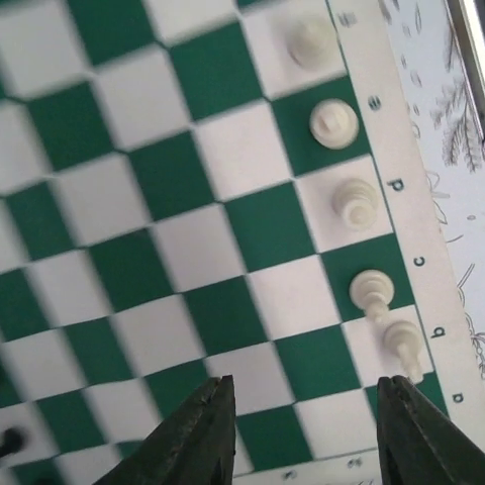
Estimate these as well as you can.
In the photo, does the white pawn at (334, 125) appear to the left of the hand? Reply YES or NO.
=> NO
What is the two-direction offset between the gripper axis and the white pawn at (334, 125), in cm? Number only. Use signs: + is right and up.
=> [1.3, 3.7]
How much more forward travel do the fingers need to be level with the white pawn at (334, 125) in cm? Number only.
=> 12.0
